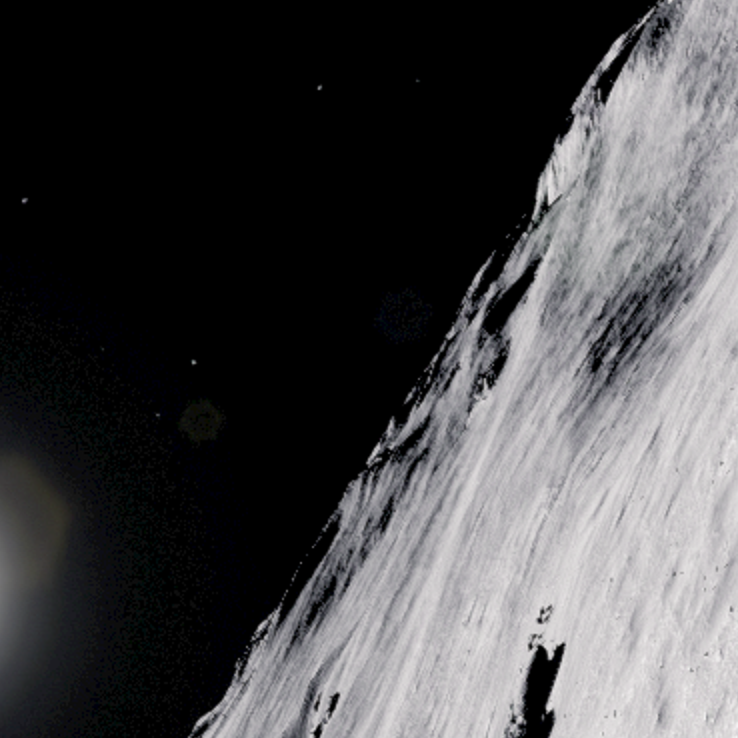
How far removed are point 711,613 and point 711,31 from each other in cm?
9354

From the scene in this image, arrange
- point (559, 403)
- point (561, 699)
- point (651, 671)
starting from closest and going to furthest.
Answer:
point (651, 671) < point (561, 699) < point (559, 403)

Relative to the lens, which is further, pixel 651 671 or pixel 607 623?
pixel 607 623

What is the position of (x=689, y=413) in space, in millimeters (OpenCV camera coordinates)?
(6047, 866, 13233)

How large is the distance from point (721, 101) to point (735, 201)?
31262mm

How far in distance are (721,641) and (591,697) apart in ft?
13.1

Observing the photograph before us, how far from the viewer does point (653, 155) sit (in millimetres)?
80930

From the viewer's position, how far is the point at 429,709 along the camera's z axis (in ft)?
112

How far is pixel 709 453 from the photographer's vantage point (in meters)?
10.0

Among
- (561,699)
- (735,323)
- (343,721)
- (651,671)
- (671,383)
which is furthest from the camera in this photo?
(343,721)

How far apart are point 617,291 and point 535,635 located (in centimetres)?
4131

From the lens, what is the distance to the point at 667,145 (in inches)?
2960

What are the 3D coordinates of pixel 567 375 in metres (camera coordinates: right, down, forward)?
(13.65, 0.48, 47.54)

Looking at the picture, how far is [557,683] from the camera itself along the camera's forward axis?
1290cm

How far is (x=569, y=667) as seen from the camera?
39.8 feet

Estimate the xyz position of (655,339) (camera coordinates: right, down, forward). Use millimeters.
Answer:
(11803, -1227, 28796)

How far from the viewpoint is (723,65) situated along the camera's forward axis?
6656 centimetres

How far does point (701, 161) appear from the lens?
5521 cm

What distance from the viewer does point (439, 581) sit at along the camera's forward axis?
186 ft

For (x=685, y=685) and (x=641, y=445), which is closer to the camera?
(x=685, y=685)

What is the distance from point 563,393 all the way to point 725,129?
27.1 m

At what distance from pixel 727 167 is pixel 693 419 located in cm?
3854
